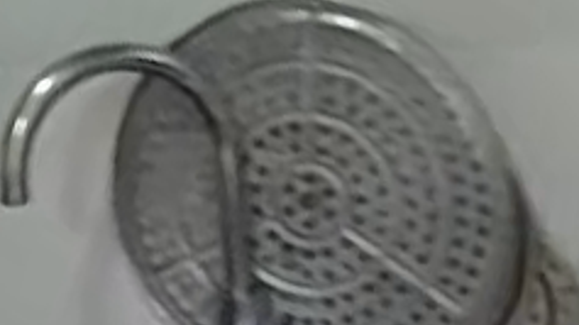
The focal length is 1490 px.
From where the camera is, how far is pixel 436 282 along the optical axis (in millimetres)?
1224

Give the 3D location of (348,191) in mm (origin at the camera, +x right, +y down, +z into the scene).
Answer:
(49, 24, 1232)

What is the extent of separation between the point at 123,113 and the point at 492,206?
0.32m

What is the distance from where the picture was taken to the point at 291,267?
4.151 feet

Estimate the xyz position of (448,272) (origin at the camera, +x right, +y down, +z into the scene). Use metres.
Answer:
(0.131, 0.091, 1.219)

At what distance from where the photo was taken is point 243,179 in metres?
1.25

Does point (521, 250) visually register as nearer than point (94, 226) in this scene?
Yes

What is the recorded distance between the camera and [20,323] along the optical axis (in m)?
1.38

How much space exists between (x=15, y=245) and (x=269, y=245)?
9.80 inches

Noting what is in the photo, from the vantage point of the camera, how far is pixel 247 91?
3.939 feet

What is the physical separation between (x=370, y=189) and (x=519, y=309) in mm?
158

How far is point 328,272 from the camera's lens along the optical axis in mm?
1254

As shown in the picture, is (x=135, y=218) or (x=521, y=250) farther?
(x=135, y=218)

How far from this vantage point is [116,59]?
1229 millimetres

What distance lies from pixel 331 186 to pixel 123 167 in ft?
0.62

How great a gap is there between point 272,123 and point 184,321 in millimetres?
212

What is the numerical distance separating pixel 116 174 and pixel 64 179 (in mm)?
48

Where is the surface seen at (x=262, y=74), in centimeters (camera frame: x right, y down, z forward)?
(-2.1, -7.0, 119.3)

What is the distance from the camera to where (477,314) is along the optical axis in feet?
4.03

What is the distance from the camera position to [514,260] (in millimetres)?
1189
